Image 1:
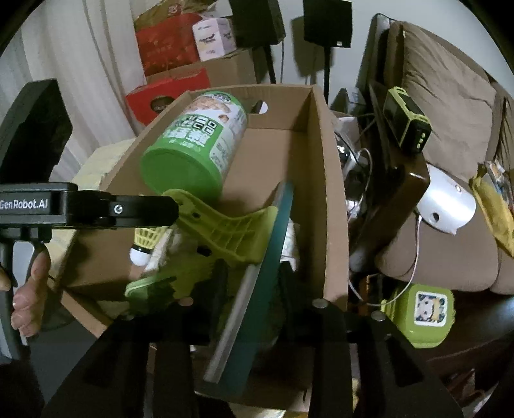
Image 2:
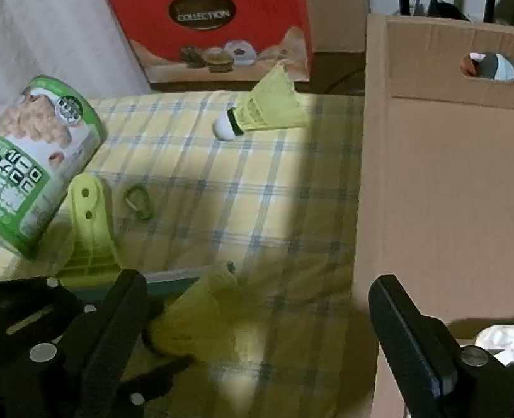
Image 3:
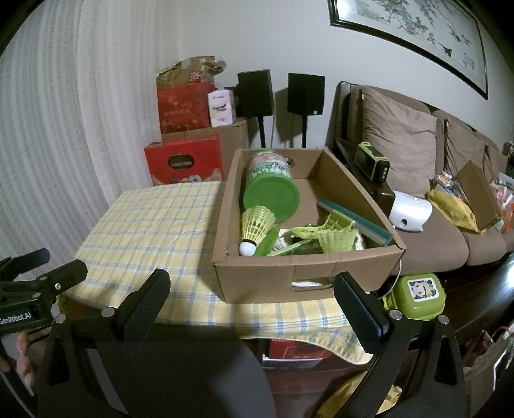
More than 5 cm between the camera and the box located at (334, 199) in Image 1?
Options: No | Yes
Yes
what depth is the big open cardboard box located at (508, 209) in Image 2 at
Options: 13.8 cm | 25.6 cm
25.6 cm
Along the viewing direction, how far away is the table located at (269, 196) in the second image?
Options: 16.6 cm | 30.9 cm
30.9 cm
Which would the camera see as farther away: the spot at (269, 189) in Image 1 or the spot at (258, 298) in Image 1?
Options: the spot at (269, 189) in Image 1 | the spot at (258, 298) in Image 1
the spot at (269, 189) in Image 1
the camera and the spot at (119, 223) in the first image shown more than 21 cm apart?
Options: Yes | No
No
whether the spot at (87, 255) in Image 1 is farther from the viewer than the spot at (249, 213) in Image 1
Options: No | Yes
No
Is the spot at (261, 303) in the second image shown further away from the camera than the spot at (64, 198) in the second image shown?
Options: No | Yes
No
